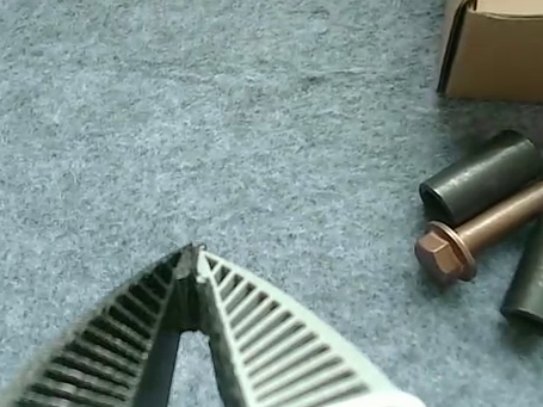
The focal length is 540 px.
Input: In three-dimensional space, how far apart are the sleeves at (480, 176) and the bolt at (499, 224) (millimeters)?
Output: Roughly 16 millimeters.
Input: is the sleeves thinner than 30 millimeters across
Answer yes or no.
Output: Yes
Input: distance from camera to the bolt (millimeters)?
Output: It's about 166 millimeters away.
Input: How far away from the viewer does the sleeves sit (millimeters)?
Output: I'd estimate 168 millimeters.
